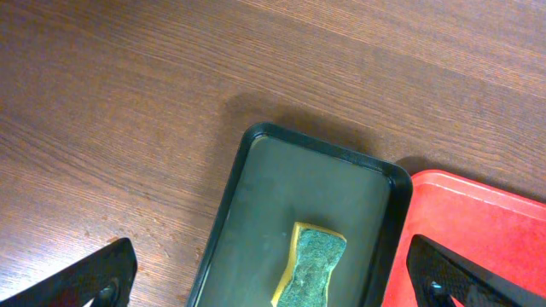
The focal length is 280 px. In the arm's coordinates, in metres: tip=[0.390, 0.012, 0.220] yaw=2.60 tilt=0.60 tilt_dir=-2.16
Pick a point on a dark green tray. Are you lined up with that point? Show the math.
Dark green tray: pixel (302, 180)
Spot straight below the gripper: (265, 211)
Gap right in the picture ≈ 0.042 m
Gap up in the picture ≈ 0.036 m
Picture right, in the arm's axes = (cos(yaw), sin(yaw)) = (cos(2.60), sin(2.60)) = (-0.857, 0.516)
Picture up, in the arm's axes = (-sin(yaw), cos(yaw)) = (-0.516, -0.857)
Move = gap right * picture right + gap up * picture up = 0.042 * (-0.857, 0.516) + 0.036 * (-0.516, -0.857) = (-0.055, -0.009) m
New position = tip + move = (0.390, 0.012) + (-0.055, -0.009) = (0.335, 0.003) m
Distance to move = sqrt((-0.055)^2 + (-0.009)^2) = 0.056 m
Lined up (within 0.02 m)? 0.056 >= 0.02, so no
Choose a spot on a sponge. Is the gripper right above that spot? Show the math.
Sponge: pixel (317, 244)
Spot straight below the gripper: (265, 211)
Gap right in the picture ≈ 0.056 m
Gap up in the picture ≈ -0.033 m
Picture right, in the arm's axes = (cos(yaw), sin(yaw)) = (cos(2.60), sin(2.60)) = (-0.857, 0.516)
Picture up, in the arm's axes = (-sin(yaw), cos(yaw)) = (-0.516, -0.857)
Move = gap right * picture right + gap up * picture up = 0.056 * (-0.857, 0.516) + (-0.033) * (-0.516, -0.857) = (-0.031, 0.057) m
New position = tip + move = (0.390, 0.012) + (-0.031, 0.057) = (0.359, 0.069) m
Distance to move = sqrt((-0.031)^2 + 0.057^2) = 0.065 m
Lined up (within 0.02 m)? 0.065 >= 0.02, so no
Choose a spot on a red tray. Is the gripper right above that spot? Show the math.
Red tray: pixel (480, 220)
Spot straight below the gripper: (265, 211)
Gap right in the picture ≈ 0.259 m
Gap up in the picture ≈ -0.010 m
Picture right, in the arm's axes = (cos(yaw), sin(yaw)) = (cos(2.60), sin(2.60)) = (-0.857, 0.516)
Picture up, in the arm's axes = (-sin(yaw), cos(yaw)) = (-0.516, -0.857)
Move = gap right * picture right + gap up * picture up = 0.259 * (-0.857, 0.516) + (-0.010) * (-0.516, -0.857) = (-0.217, 0.142) m
New position = tip + move = (0.390, 0.012) + (-0.217, 0.142) = (0.173, 0.154) m
Distance to move = sqrt((-0.217)^2 + 0.142^2) = 0.259 m
Lined up (within 0.02 m)? 0.259 >= 0.02, so no
